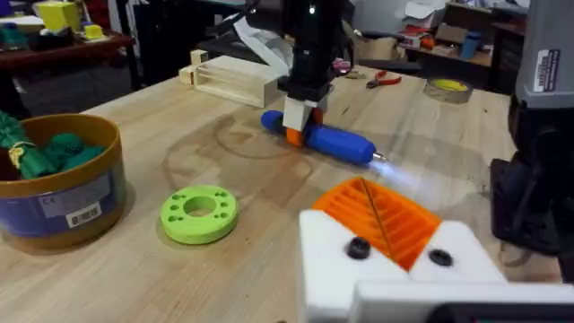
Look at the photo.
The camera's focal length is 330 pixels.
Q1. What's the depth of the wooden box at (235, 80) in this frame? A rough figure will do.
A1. ~0.70 metres.

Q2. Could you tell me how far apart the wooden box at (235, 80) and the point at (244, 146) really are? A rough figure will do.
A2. ~0.22 metres.

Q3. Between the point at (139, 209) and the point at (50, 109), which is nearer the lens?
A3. The point at (139, 209).

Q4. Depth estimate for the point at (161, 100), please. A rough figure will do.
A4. ~0.68 metres.

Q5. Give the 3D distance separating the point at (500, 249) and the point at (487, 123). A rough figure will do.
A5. ~0.39 metres.

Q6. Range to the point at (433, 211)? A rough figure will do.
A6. ~0.44 metres.

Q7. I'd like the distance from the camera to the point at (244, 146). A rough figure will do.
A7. ~0.54 metres.

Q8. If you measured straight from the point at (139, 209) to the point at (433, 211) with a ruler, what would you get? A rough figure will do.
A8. ~0.38 metres.

